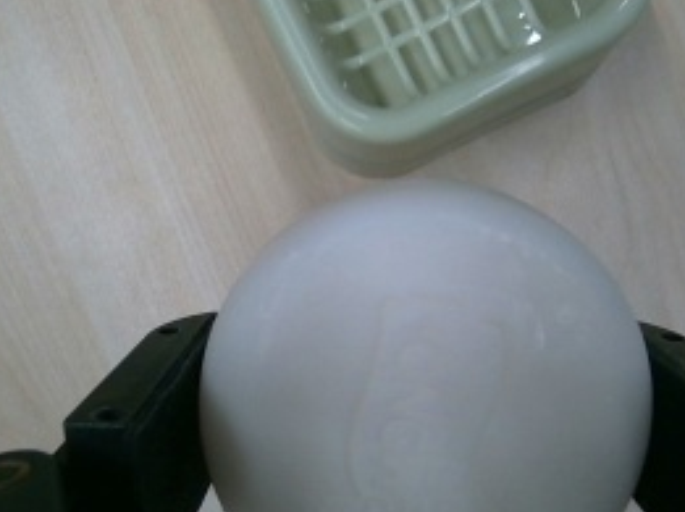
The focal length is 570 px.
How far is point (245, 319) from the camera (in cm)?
7.4
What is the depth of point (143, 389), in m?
0.071
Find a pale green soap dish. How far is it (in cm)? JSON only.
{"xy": [418, 64], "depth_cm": 14.4}
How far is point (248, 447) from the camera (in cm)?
7.5
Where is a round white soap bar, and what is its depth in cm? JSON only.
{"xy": [426, 387], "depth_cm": 7.0}
